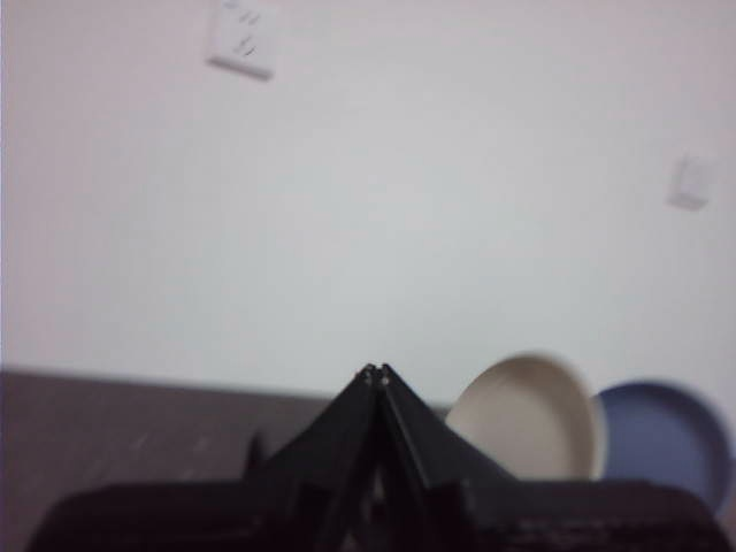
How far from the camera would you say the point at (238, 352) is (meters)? It's 0.770 meters away.
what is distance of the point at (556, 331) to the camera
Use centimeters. Roughly 95.1 centimeters.
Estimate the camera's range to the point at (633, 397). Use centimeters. I'd say 58.2 centimeters.
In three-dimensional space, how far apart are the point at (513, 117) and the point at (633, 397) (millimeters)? About 505 millimeters.
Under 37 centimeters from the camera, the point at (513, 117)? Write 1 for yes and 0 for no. 0
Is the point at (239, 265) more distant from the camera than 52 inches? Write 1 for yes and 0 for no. 0
